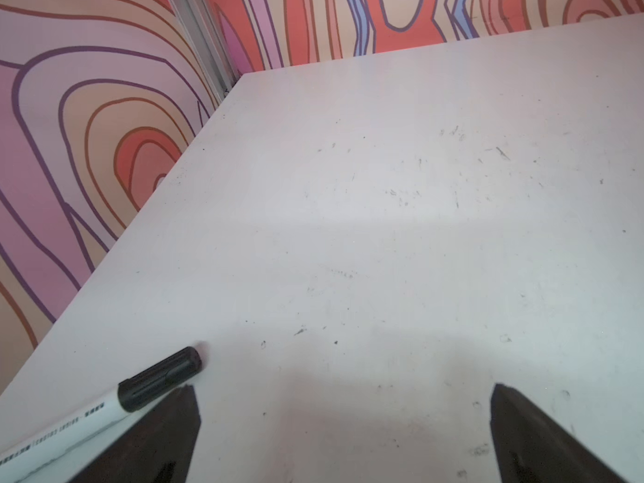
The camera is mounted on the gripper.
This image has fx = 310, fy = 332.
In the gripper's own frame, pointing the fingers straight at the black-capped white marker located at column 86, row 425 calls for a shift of 13 centimeters left and 6 centimeters down.
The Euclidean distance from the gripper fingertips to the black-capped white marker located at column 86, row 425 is 15 centimeters.
